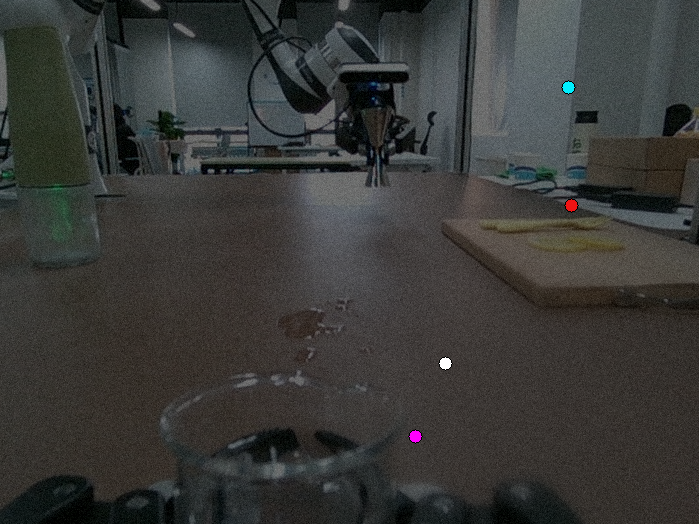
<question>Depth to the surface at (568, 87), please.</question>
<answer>291.2 cm.</answer>
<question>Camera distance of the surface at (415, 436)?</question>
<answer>23.2 cm.</answer>
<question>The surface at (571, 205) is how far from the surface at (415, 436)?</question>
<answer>88.0 cm.</answer>
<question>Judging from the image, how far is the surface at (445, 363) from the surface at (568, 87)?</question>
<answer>304.4 cm.</answer>
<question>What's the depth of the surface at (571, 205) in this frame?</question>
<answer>99.4 cm.</answer>
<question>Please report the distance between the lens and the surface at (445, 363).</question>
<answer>30.6 cm.</answer>
